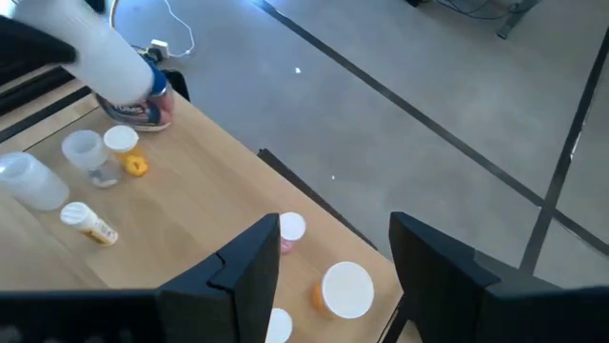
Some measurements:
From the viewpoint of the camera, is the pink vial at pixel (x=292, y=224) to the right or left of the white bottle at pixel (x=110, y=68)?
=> Right
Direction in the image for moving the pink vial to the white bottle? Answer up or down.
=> Up
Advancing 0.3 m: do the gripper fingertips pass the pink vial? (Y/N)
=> Y
